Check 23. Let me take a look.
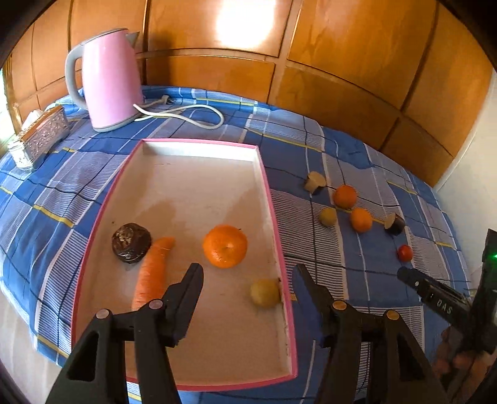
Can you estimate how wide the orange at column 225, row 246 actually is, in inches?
1.6

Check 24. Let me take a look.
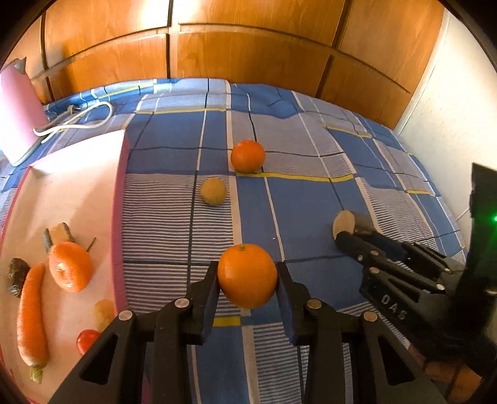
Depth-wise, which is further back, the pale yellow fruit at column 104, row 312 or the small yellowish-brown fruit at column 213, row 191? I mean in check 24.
small yellowish-brown fruit

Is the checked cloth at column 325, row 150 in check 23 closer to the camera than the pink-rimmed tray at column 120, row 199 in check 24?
No.

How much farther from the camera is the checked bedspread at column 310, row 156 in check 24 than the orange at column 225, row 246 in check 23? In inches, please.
3.8

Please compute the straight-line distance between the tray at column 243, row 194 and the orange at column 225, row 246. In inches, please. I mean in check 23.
4.1

